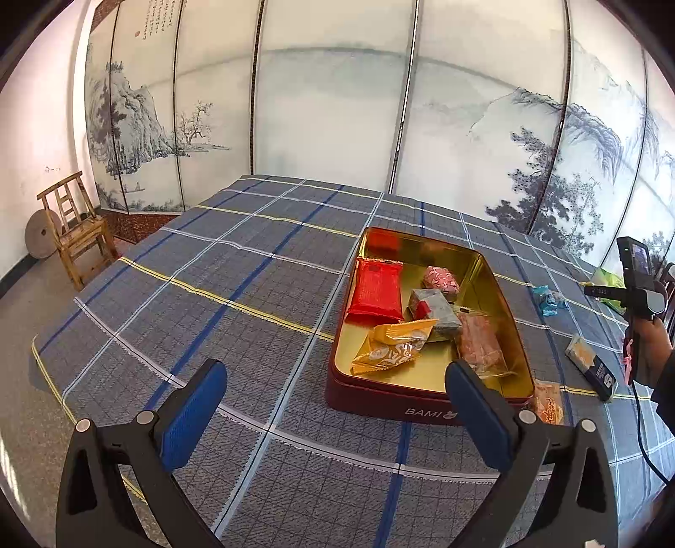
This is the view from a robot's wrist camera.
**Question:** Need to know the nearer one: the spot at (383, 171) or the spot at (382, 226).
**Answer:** The spot at (382, 226)

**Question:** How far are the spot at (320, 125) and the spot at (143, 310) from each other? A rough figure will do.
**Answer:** 72 cm

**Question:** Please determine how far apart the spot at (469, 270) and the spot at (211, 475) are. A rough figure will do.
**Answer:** 40 cm

